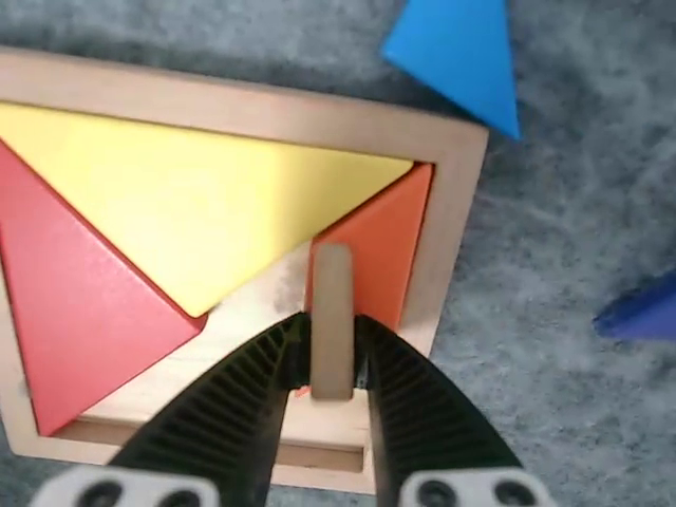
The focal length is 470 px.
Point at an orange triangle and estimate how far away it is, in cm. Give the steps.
Location: (390, 246)
Endpoints: (329, 226), (417, 247)
Size in pixels = √((417 − 329)² + (247 − 226)²) = 90 px
Physical size ≈ 2.2 cm
Distance from the camera = focal length × physical size / size in pixels = 470 × 2.2 / 90 = 11.5 cm
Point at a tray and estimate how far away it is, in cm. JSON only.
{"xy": [456, 211], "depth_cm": 11.5}
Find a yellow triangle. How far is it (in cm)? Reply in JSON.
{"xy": [202, 190], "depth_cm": 11.3}
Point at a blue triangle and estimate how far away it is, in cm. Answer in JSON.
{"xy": [465, 58], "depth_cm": 9.7}
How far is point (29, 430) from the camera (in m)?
0.150
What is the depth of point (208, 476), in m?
0.077
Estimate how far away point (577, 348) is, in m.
0.141
